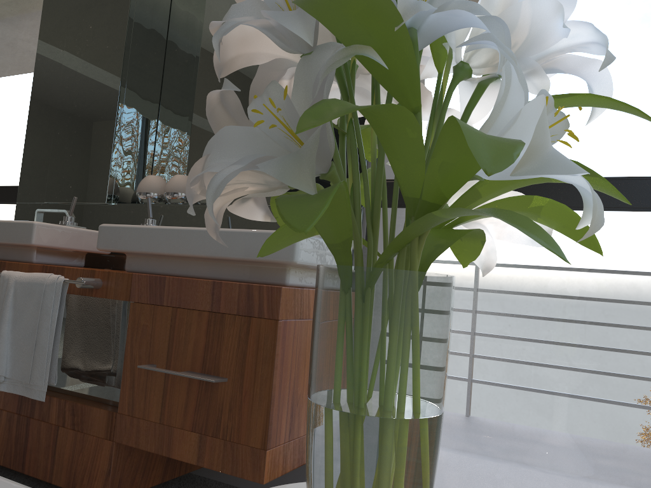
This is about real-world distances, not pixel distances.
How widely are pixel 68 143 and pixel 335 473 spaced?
2.40 meters

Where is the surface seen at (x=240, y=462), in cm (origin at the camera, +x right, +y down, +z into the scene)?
(-21, 56, 140)

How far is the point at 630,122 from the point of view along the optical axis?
382cm

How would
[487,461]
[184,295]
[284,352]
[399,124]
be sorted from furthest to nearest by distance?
[487,461], [184,295], [284,352], [399,124]

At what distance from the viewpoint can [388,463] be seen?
50cm

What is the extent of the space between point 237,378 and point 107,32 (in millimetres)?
1801

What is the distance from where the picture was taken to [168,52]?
2.63 metres

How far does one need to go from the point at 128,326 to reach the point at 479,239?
1242mm

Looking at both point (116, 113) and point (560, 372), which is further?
point (560, 372)

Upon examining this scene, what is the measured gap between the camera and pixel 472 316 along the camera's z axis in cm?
725

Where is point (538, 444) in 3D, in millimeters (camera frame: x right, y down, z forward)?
(2465, 2383, 6516)

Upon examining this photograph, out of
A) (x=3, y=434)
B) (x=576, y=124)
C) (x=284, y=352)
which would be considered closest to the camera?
(x=284, y=352)

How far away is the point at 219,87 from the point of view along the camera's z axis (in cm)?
246

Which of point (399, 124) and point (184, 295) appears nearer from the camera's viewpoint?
point (399, 124)

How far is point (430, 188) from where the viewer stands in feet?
1.64

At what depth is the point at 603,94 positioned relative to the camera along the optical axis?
64 cm

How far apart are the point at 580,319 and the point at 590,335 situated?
0.12 metres

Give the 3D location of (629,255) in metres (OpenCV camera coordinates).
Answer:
(2.04, 0.12, 3.79)

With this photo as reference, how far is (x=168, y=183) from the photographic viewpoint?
7.52 feet

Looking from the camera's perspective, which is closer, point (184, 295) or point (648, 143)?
point (184, 295)

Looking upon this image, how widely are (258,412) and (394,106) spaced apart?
1.14 m

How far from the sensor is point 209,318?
1500 millimetres

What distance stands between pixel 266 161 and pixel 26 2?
8.65 meters
